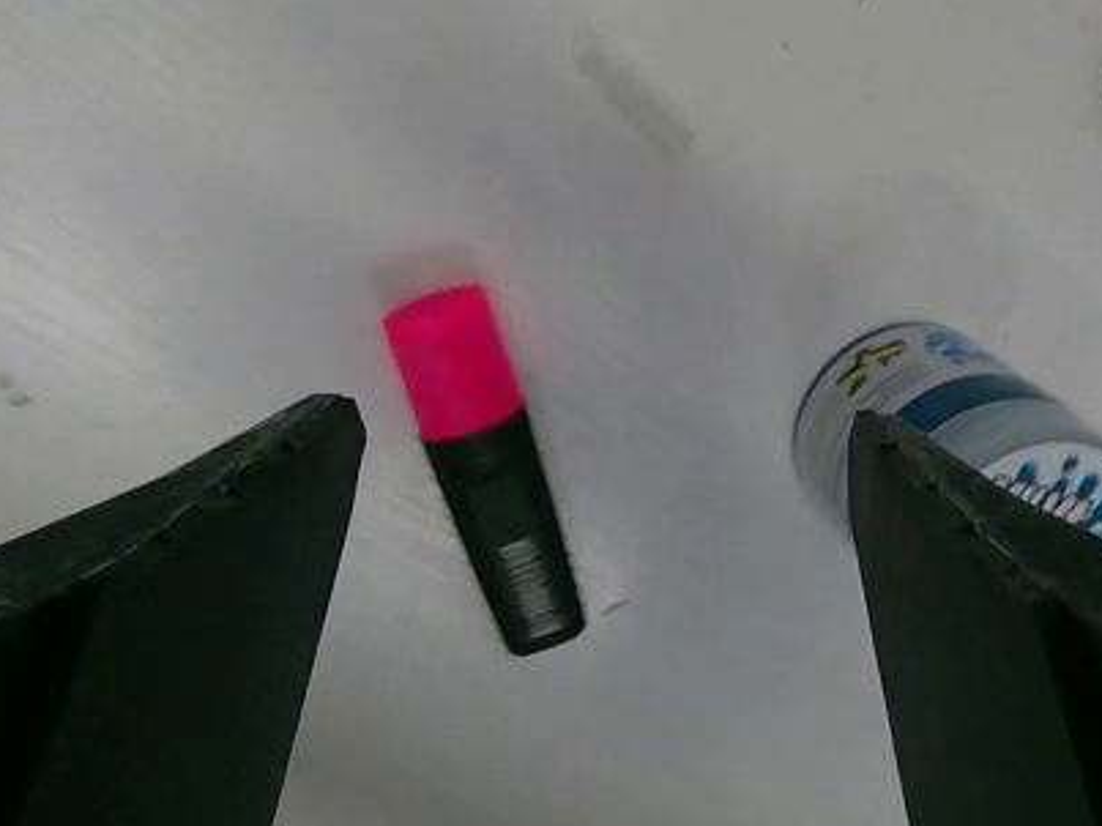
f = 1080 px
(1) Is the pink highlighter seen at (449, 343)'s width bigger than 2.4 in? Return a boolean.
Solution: False
